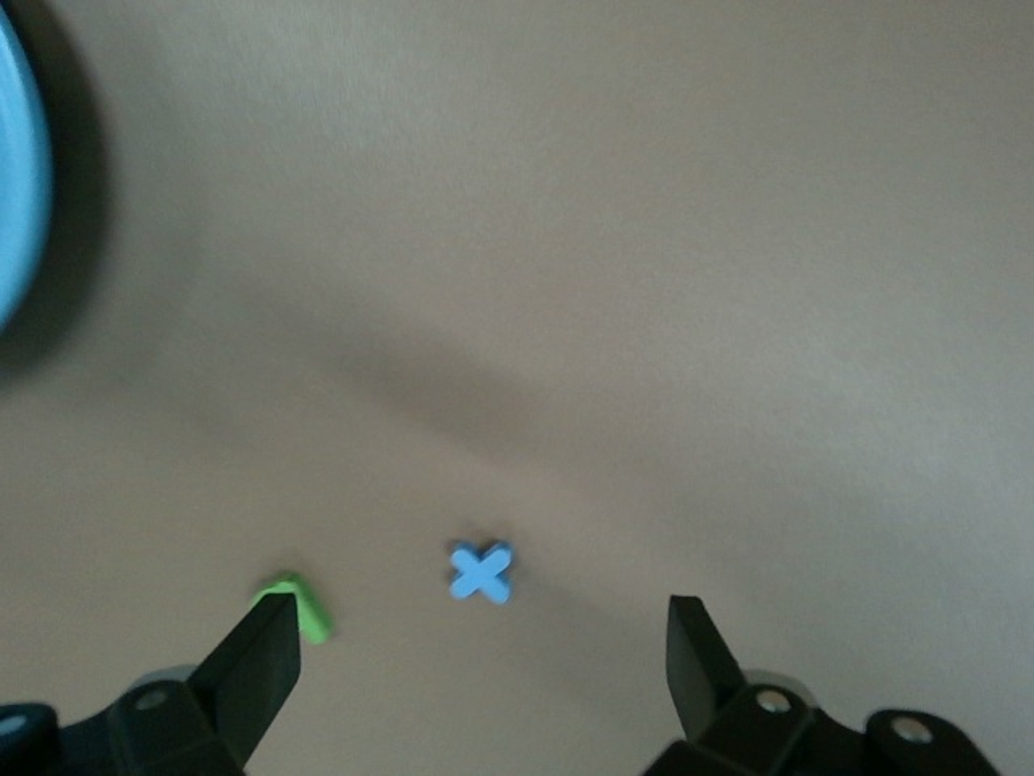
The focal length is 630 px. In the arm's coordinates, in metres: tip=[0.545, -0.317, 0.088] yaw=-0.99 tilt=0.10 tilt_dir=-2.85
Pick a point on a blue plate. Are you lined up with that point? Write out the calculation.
Blue plate: at (26, 177)
Where the gripper would land: (504, 501)
Error right in the picture ~ -0.159 m
Error up in the picture ~ 0.128 m
Picture right, in the arm's axes = (cos(yaw), sin(yaw)) = (cos(-0.99), sin(-0.99)) = (0.549, -0.836)
Picture up, in the arm's axes = (-sin(yaw), cos(yaw)) = (0.836, 0.549)
Move = error right * picture right + error up * picture up = -0.159 * (0.549, -0.836) + 0.128 * (0.836, 0.549) = (0.020, 0.203) m
Goal = tip + move = (0.545, -0.317) + (0.020, 0.203) = (0.565, -0.114) m
Distance to move = sqrt(0.020**2 + 0.203**2) = 0.204 m
Lined up (within 0.02 m)? 0.204 >= 0.02, so no
